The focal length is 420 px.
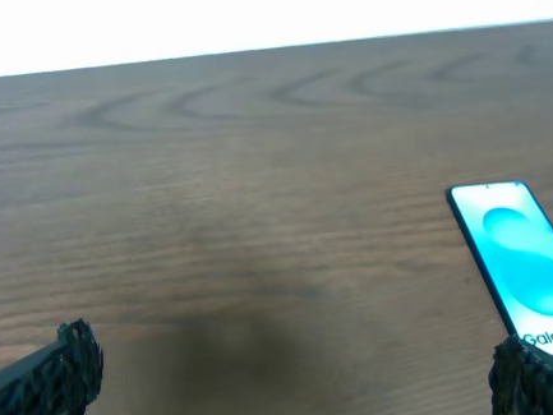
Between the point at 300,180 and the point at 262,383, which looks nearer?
the point at 262,383

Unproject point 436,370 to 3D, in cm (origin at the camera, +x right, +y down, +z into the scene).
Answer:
(10.5, 10.8, 26.5)

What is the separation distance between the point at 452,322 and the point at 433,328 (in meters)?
0.016

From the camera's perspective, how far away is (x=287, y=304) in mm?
298

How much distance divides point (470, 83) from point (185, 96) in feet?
1.094

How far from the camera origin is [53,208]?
0.358 meters

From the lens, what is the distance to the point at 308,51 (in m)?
0.529

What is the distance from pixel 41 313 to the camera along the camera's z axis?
29.5 cm

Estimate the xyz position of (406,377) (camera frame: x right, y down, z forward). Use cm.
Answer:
(8.5, 11.0, 26.2)

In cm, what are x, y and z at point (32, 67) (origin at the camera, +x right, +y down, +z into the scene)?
(-27.7, -16.0, 48.8)

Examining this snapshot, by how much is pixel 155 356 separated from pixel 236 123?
0.810 ft

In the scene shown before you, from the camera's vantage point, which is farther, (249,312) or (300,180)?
(300,180)

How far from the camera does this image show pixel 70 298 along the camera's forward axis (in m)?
0.303

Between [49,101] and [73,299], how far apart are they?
255mm

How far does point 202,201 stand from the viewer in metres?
0.363

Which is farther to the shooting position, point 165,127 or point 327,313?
point 165,127

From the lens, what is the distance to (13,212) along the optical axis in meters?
0.355

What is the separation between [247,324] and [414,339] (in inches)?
4.57

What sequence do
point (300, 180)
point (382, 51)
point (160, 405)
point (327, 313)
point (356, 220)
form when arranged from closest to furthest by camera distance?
1. point (160, 405)
2. point (327, 313)
3. point (356, 220)
4. point (300, 180)
5. point (382, 51)

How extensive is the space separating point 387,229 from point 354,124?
139 mm

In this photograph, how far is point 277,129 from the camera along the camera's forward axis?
16.81 inches

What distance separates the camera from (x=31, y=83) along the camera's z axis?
1.564 feet

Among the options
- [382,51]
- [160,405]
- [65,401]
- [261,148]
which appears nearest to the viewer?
[65,401]
